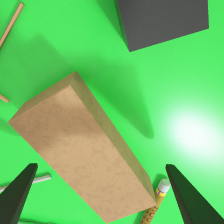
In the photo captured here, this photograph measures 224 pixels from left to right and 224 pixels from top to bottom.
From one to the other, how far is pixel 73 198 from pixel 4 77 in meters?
0.147

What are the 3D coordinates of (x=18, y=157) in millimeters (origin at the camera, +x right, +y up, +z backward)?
(-92, -45, -188)

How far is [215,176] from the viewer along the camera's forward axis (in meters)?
0.206

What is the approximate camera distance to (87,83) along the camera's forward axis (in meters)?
0.155

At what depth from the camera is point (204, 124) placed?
17.6cm

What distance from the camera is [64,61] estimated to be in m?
0.146

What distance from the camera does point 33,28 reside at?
135 mm

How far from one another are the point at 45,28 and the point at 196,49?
0.109 m

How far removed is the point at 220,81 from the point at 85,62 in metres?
0.106

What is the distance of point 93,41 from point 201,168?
6.32 inches

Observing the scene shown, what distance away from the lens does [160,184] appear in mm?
201

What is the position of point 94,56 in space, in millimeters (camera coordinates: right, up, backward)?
(-13, 42, -145)

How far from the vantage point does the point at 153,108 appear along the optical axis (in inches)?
6.58

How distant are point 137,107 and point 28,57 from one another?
95mm

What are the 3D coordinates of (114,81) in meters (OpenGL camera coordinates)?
(0.002, 0.024, -0.155)

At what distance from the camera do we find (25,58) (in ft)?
0.473

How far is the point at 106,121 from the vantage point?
6.15 inches
